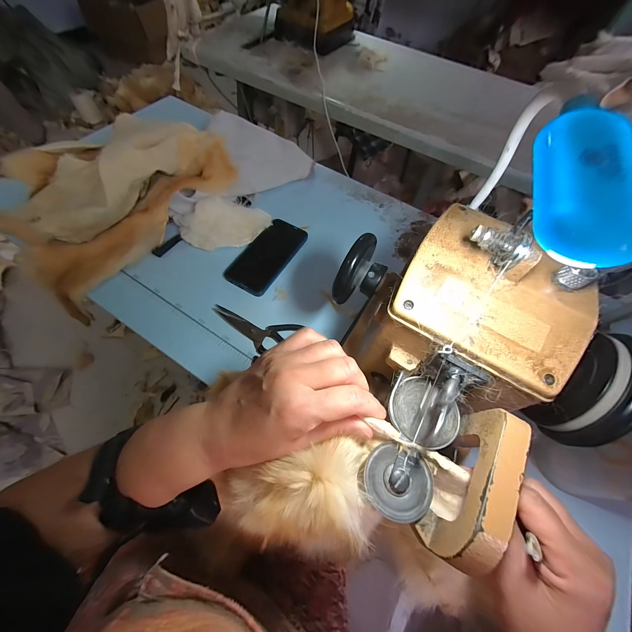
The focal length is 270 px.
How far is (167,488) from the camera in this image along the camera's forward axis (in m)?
0.218

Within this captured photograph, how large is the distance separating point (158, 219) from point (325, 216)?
1.018 feet

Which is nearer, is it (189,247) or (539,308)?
(539,308)

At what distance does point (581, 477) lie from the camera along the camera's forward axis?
1.153 feet

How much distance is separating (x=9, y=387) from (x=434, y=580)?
4.959 feet

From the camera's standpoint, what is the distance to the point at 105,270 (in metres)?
0.448

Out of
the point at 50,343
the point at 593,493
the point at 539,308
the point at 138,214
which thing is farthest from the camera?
the point at 50,343

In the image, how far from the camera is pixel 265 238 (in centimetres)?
50.3

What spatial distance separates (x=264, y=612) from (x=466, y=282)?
448 millimetres

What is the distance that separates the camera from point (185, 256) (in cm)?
47.8

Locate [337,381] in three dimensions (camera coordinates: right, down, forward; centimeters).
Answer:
(1.6, 4.9, 19.8)

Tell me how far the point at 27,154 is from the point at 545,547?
939 millimetres

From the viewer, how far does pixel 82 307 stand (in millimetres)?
452

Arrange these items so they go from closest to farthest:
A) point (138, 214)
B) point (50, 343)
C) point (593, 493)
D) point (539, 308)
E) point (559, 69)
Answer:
point (539, 308)
point (593, 493)
point (138, 214)
point (559, 69)
point (50, 343)

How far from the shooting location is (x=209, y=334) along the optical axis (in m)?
0.419

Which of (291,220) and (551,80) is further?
(551,80)

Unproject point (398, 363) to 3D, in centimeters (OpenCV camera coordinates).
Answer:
(7.3, 4.2, 23.7)

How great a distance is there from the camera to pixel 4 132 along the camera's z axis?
5.239 ft

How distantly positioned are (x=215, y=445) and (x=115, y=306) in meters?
0.356

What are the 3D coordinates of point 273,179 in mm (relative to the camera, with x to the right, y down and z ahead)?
(-92, -294, 577)

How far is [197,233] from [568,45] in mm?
2675

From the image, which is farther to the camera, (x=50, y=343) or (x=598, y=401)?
(x=50, y=343)

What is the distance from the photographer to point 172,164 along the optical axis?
449 mm
